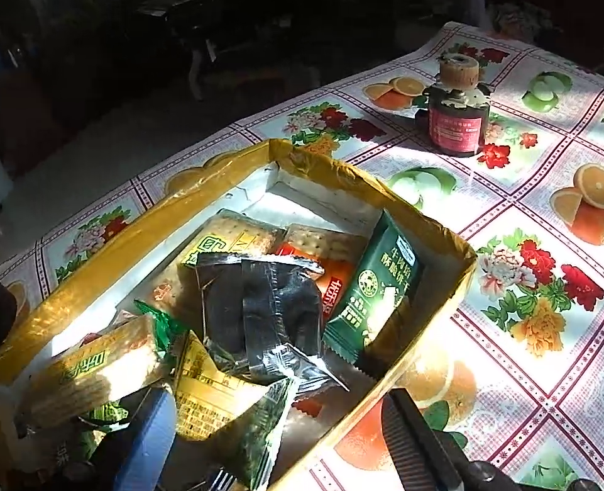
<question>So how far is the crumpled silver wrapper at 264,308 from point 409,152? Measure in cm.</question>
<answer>Point 409,152 lies at a distance from the crumpled silver wrapper at 264,308 of about 22.9 centimeters.</answer>
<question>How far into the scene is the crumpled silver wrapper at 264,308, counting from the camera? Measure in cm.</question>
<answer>From the viewpoint of this photo, the crumpled silver wrapper at 264,308 is 18.4 centimeters away.</answer>
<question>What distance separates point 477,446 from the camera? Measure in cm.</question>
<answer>From the viewpoint of this photo, point 477,446 is 16.8 centimeters away.</answer>
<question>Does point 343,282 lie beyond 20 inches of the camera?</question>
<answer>No</answer>
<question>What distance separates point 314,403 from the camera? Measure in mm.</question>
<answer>Point 314,403 sits 186 millimeters from the camera.</answer>
